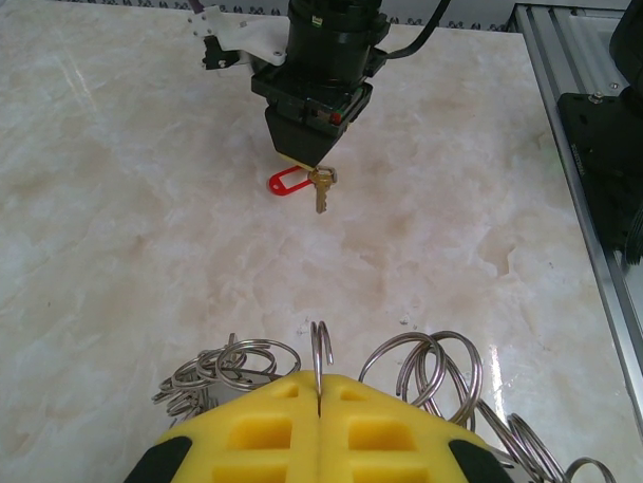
I need the actual distance from point (x=252, y=163) to point (x=395, y=92), not the on-screen one.
~7.2 inches
Distance from camera: which is greater, point (x=395, y=92) or point (x=220, y=276)?
point (x=395, y=92)
Point (x=165, y=197) — depth?
~14.3 inches
Let me know whether point (x=457, y=23) is farther from the camera than 11 inches. Write 1 for yes and 0 for no.
1
what is distance of point (x=252, y=163) to the camera
~15.3 inches
For point (x=117, y=15) and point (x=186, y=82), whose distance to the camera is larger?
point (x=117, y=15)
how far is point (x=220, y=276) from point (x=457, y=23) in real life
~20.7 inches
